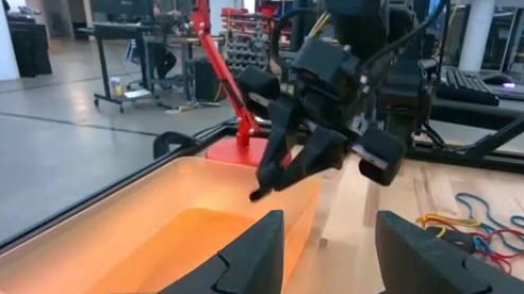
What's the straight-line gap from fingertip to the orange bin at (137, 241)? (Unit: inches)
12.9 inches.
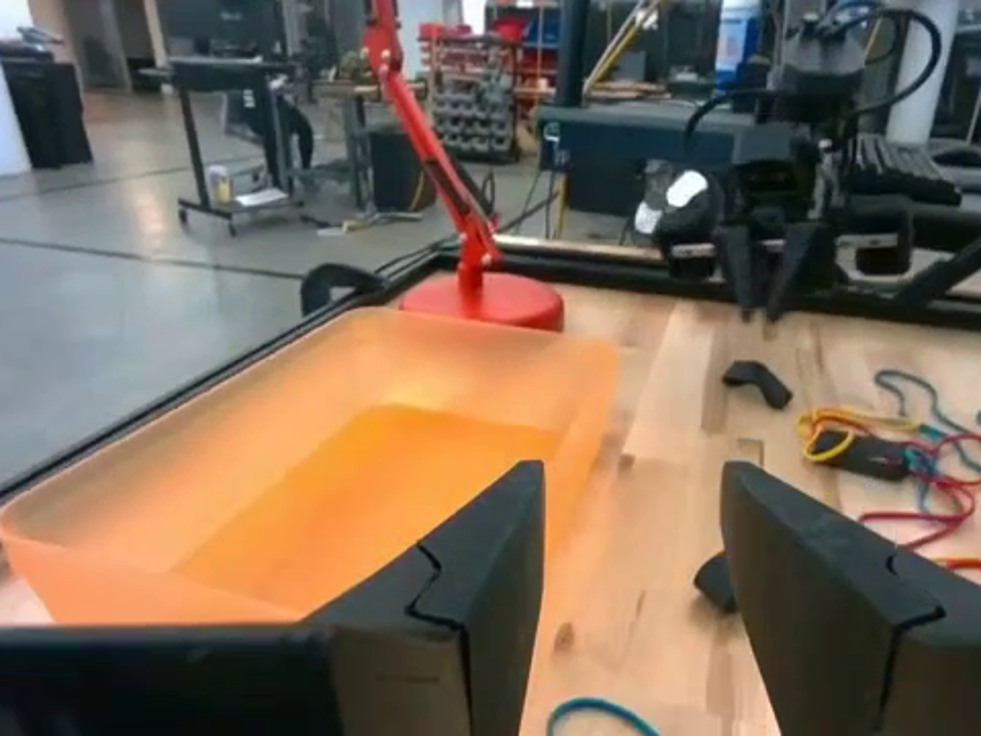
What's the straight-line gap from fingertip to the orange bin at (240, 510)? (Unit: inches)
12.1 inches.
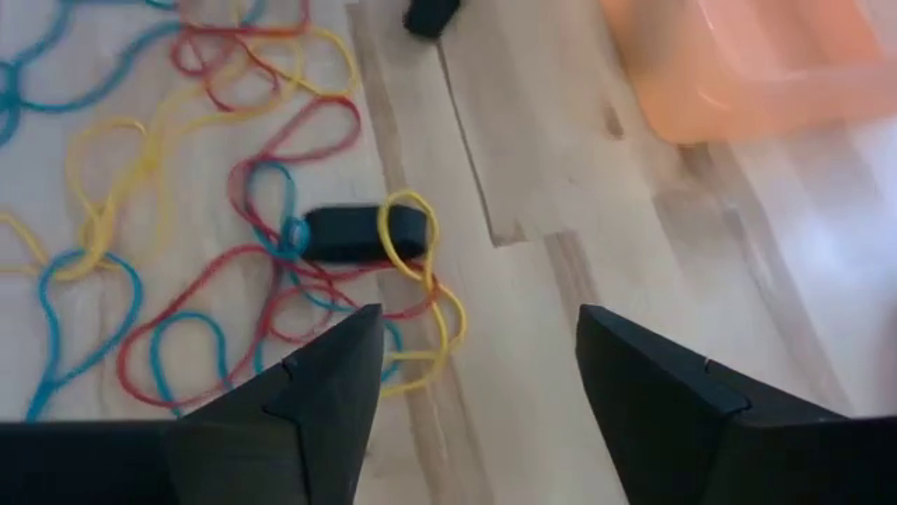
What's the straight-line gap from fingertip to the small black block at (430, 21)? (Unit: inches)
7.7 inches.
